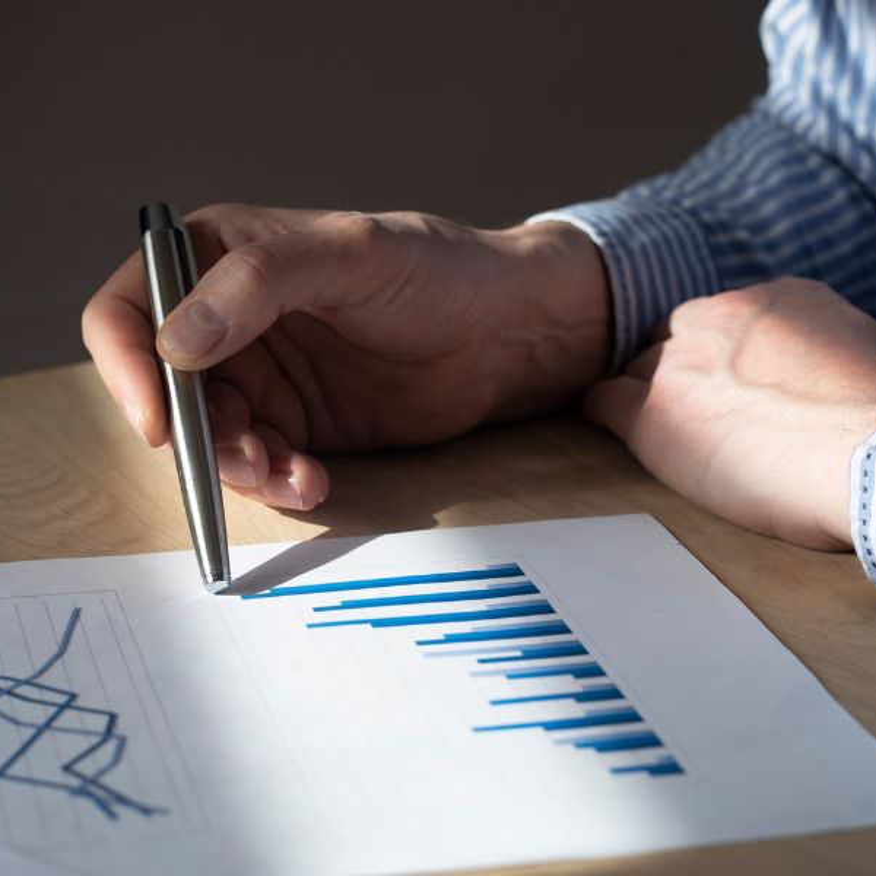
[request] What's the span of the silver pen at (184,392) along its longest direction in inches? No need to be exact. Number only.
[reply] 5
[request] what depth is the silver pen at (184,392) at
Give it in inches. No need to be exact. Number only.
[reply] 29
